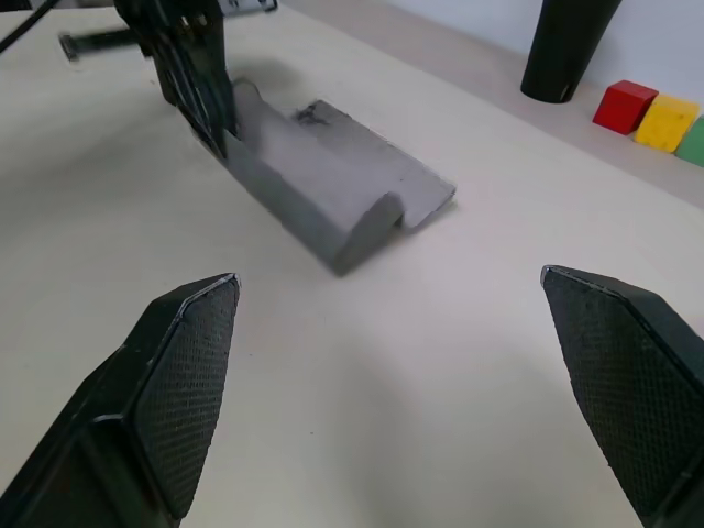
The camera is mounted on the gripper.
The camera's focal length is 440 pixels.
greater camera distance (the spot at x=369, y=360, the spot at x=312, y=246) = spot at x=312, y=246
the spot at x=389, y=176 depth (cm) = 33.4
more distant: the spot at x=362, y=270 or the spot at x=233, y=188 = spot at x=233, y=188
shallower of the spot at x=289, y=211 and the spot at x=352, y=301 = spot at x=352, y=301
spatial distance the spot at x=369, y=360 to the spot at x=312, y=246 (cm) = 8.9
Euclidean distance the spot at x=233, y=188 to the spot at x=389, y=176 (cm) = 11.7
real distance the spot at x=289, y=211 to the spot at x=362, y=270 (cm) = 6.7
